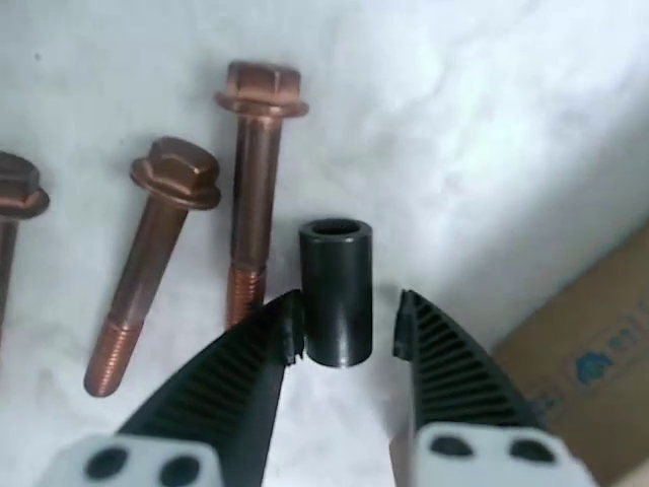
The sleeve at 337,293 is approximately 1.8 cm in width.
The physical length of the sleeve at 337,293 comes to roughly 3.9 cm.
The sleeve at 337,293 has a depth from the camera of 11.4 cm.
